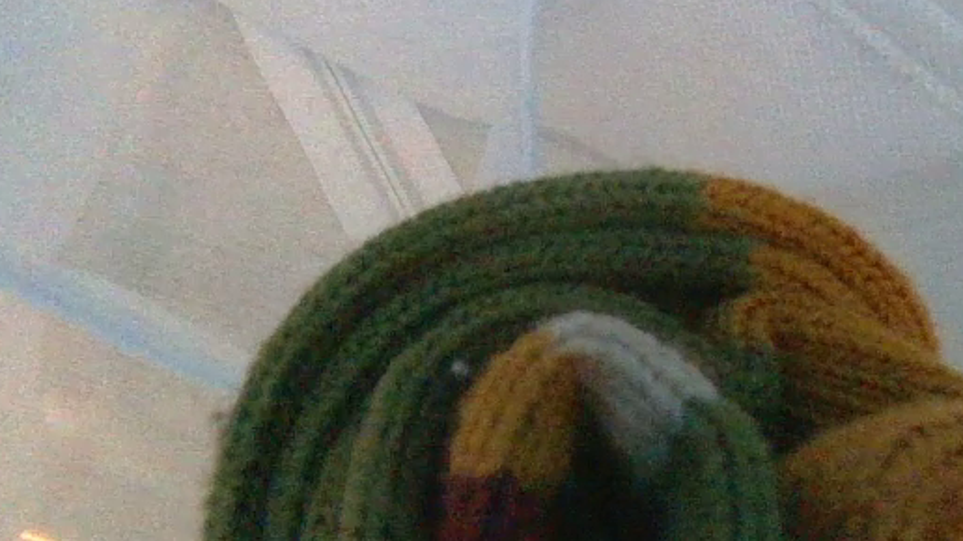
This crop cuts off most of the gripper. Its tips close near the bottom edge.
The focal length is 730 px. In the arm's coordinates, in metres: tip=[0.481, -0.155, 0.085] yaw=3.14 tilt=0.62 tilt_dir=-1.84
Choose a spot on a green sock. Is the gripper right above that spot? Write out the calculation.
Green sock: pixel (626, 456)
Going straight down, the gripper lands at: (579, 534)
Error right in the picture ≈ -0.001 m
Error up in the picture ≈ 0.014 m
Picture right, in the arm's axes = (cos(yaw), sin(yaw)) = (cos(3.14), sin(3.14)) = (-1.000, 0.002)
Picture up, in the arm's axes = (-sin(yaw), cos(yaw)) = (-0.002, -1.000)
Move = error right · picture right + error up · picture up = -0.001 · (-1.000, 0.002) + 0.014 · (-0.002, -1.000) = (0.001, -0.014) m
Target = tip + move = (0.481, -0.155) + (0.001, -0.014) = (0.482, -0.169) m
Length of the move = √(0.001² + (-0.014)²) = 0.014 m
Lined up (within 0.02 m)? 0.014 < 0.02, so yes
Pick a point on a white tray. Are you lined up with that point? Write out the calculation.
White tray: pixel (532, 27)
Going straight down, the gripper lands at: (579, 534)
Error right in the picture ≈ 0.002 m
Error up in the picture ≈ 0.102 m
Picture right, in the arm's axes = (cos(yaw), sin(yaw)) = (cos(3.14), sin(3.14)) = (-1.000, 0.002)
Picture up, in the arm's axes = (-sin(yaw), cos(yaw)) = (-0.002, -1.000)
Move = error right · picture right + error up · picture up = 0.002 · (-1.000, 0.002) + 0.102 · (-0.002, -1.000) = (-0.002, -0.102) m
Target = tip + move = (0.481, -0.155) + (-0.002, -0.102) = (0.479, -0.257) m
Length of the move = √((-0.002)² + (-0.102)²) = 0.102 m
Lined up (within 0.02 m)? 0.102 ≥ 0.02, so no
